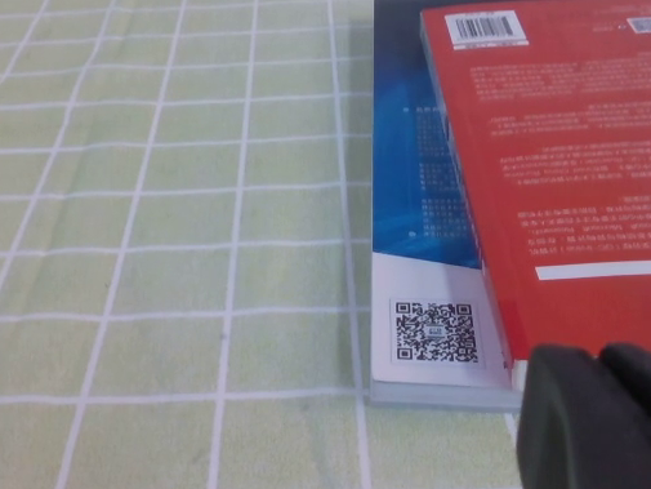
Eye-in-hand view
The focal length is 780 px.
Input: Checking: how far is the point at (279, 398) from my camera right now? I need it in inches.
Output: 11.0 inches.
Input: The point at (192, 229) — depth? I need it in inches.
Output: 13.9 inches.
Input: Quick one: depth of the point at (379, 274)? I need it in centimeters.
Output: 29.5 centimeters.
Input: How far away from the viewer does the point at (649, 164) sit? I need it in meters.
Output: 0.318 meters.
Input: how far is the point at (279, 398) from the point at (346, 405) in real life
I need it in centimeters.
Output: 2.4 centimeters.
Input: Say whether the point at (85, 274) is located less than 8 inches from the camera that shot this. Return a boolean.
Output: False
